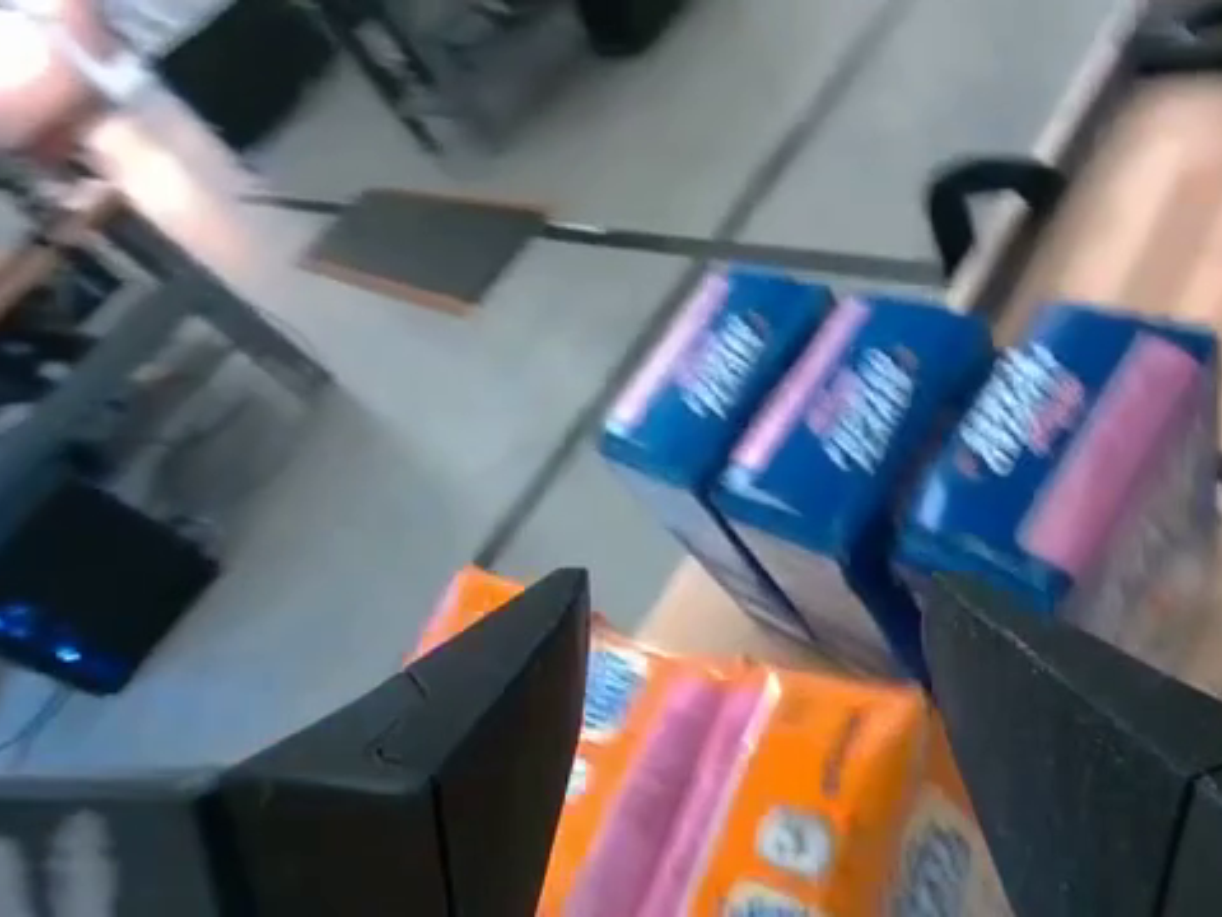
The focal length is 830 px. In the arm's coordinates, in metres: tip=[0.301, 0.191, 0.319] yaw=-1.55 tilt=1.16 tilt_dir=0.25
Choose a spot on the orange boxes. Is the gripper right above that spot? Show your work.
Orange boxes: at (765, 803)
Going straight down, the gripper lands at: (906, 778)
Error right in the picture ≈ -0.025 m
Error up in the picture ≈ -0.002 m
Picture right, in the arm's axes = (cos(yaw), sin(yaw)) = (cos(-1.55), sin(-1.55)) = (0.021, -1.000)
Picture up, in the arm's axes = (-sin(yaw), cos(yaw)) = (1.000, 0.021)
Move = error right × picture right + error up × picture up = -0.025 × (0.021, -1.000) + (-0.002) × (1.000, 0.021) = (-0.003, 0.025) m
Target = tip + move = (0.301, 0.191) + (-0.003, 0.025) = (0.298, 0.216) m
Distance to move = √((-0.003)² + 0.025²) = 0.025 m
Lined up (within 0.02 m)? 0.025 ≥ 0.02, so no
